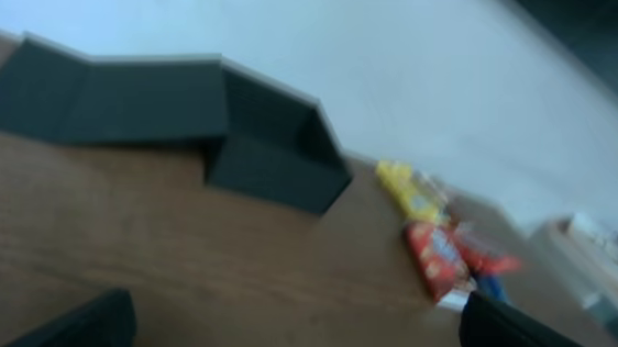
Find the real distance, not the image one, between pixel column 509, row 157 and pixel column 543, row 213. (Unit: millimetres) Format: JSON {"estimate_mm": 359}
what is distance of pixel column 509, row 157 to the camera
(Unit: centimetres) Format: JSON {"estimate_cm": 91}
